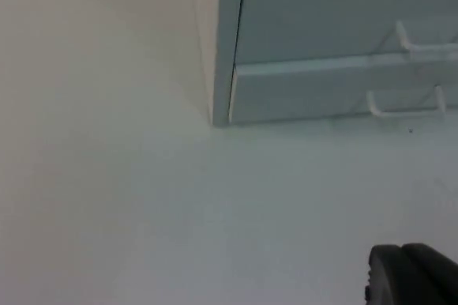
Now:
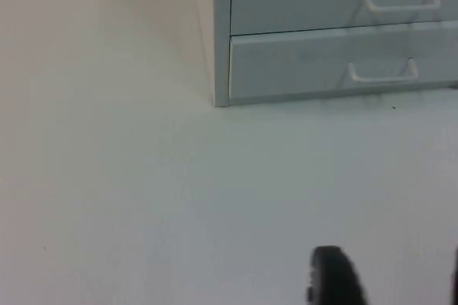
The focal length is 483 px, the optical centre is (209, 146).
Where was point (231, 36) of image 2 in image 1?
[236, 65]
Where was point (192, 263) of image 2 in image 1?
out of view
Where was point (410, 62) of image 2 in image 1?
[437, 89]
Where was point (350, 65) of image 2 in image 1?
[369, 91]
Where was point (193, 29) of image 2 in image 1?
[188, 20]
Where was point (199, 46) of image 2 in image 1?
[195, 43]
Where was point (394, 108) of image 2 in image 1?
[412, 134]
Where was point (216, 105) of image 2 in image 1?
[215, 125]
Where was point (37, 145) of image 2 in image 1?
[10, 175]
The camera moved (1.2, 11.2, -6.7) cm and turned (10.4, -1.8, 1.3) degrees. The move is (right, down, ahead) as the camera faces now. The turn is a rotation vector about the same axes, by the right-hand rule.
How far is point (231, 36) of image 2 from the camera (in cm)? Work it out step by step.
In image 1: (236, 65)
Lens distortion: small
Corrected for the turn = (236, 65) rotated by (-10.4, 1.8, -1.3) degrees = (250, 153)
Shift in y = 153 - 36 = 117 px
Pixels from centre = 153 - 146 = 7 px
Depth = (focal length * move down - pixels from centre * move ahead) / shift = (483 * 11.2 - 7 * (-6.7)) / 117 = (5409.6 - (-46.9)) / 117 = 5456.5 / 117 = 46.6 cm
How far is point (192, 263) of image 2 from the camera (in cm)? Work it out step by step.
In image 1: out of view, so can't triangulate
Depth ~ 42.2 cm
